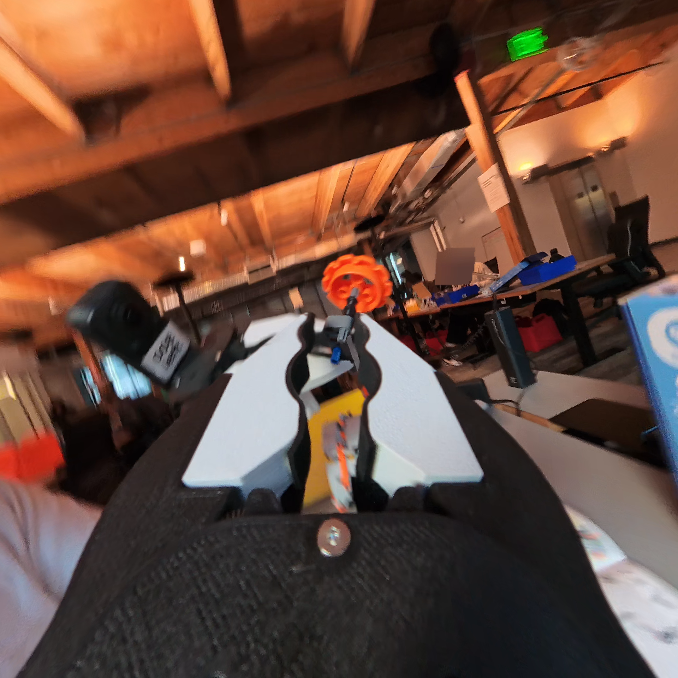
Query: Tell me: point 664,21 or point 275,85, which is nearer the camera?
Result: Pretty sure it's point 275,85.
Query: How far into the scene is point 532,278, counting from the camera?
Result: Depth: 2.06 m.
Query: Estimate depth: point 630,288.
Result: I'd estimate 2.32 m.
Query: Need depth of point 203,83 from the camera.
Result: Its depth is about 2.57 m.
Query: Which is further off, point 370,592 or point 207,95?
Result: The farther one is point 207,95.
